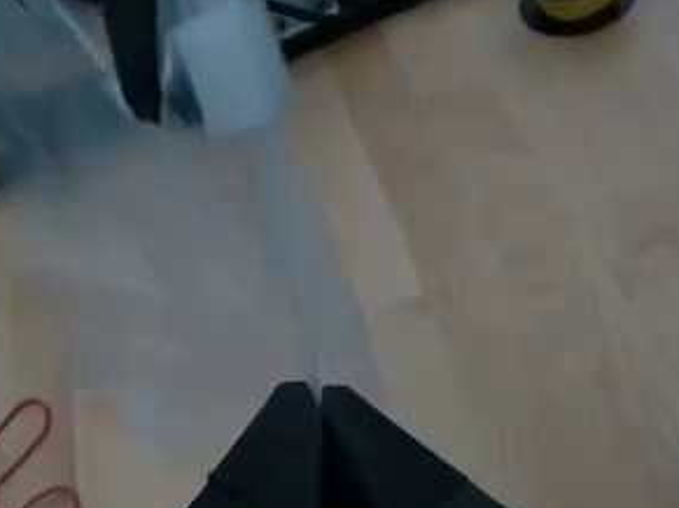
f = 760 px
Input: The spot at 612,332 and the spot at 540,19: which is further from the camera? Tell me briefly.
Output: The spot at 540,19, I'd say.
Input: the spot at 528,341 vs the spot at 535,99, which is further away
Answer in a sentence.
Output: I'd go with the spot at 535,99.
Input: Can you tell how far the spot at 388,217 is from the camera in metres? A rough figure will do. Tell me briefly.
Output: Looks like 0.45 m.
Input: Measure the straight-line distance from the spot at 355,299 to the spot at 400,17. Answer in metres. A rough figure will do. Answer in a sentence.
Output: I'd say 0.23 m.
